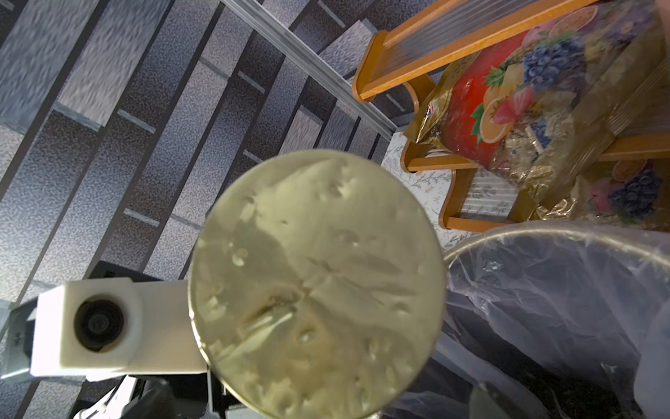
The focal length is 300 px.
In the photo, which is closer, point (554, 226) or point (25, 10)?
point (554, 226)

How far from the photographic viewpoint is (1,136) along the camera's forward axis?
20.41 inches

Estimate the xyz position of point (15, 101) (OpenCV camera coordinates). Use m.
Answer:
(-0.581, -0.181, 0.526)

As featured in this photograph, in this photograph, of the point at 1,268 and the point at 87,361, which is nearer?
the point at 87,361

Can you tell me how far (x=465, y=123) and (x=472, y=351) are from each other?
257 millimetres

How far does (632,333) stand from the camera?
223 millimetres

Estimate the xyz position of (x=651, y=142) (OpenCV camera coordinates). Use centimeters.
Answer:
(27.5, -5.3, 28.3)

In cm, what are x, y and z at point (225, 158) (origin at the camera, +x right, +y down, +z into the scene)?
(-26.6, -11.5, 72.8)

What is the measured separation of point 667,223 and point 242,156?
0.73 metres

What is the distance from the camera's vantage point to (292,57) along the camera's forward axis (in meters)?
0.80

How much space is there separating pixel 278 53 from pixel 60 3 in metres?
0.43

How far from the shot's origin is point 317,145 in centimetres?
86.0

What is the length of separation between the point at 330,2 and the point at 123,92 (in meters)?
0.46

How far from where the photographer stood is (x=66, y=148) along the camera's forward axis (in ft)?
1.86

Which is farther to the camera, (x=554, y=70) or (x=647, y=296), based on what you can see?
(x=554, y=70)

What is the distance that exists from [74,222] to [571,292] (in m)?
0.79

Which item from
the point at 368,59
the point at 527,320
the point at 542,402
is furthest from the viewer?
the point at 368,59

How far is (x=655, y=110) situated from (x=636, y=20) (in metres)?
0.08

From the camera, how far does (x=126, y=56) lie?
61.2 centimetres

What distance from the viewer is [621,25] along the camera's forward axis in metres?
0.31

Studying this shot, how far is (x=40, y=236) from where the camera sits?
55.3cm

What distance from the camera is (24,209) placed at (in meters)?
0.54

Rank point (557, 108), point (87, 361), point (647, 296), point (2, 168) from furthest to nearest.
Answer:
point (2, 168) → point (557, 108) → point (647, 296) → point (87, 361)
